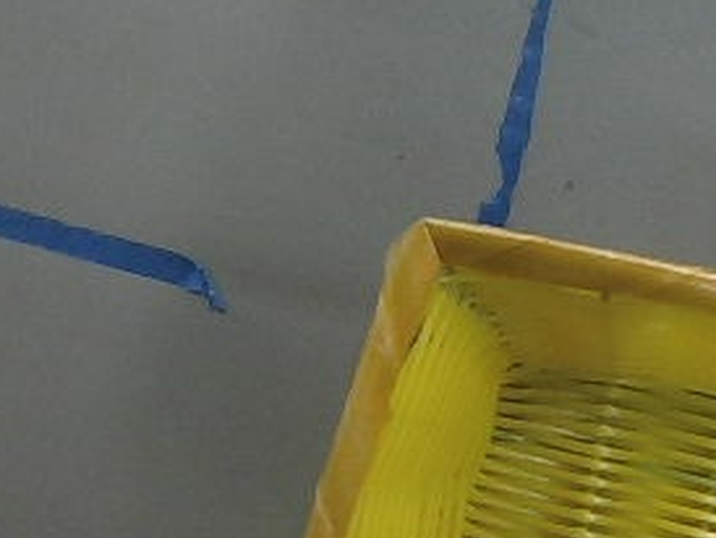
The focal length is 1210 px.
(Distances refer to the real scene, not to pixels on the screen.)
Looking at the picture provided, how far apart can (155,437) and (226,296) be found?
49 mm

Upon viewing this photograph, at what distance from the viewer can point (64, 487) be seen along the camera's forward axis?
409 millimetres

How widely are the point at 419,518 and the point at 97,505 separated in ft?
0.371

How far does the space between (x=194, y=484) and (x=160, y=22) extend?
0.149 meters

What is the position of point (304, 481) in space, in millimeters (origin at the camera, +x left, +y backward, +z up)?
(16, -393, -66)

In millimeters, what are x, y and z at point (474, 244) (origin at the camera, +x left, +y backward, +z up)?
(-30, -317, 6)

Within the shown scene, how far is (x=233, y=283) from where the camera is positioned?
1.310 feet

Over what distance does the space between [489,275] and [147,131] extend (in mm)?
142

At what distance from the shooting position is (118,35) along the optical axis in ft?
1.340

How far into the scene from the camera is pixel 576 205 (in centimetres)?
37.9

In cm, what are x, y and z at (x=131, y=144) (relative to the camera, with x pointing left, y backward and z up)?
(7.3, -40.7, 4.1)

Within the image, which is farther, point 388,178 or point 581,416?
point 388,178

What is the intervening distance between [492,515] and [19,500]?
15.2cm

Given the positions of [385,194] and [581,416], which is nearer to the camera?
[581,416]

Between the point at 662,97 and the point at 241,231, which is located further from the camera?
the point at 241,231

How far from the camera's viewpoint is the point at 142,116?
1.333 feet

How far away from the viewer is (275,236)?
15.64 inches

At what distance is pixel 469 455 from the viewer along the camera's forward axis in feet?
1.191

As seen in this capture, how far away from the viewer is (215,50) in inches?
15.83

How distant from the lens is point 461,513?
367 mm
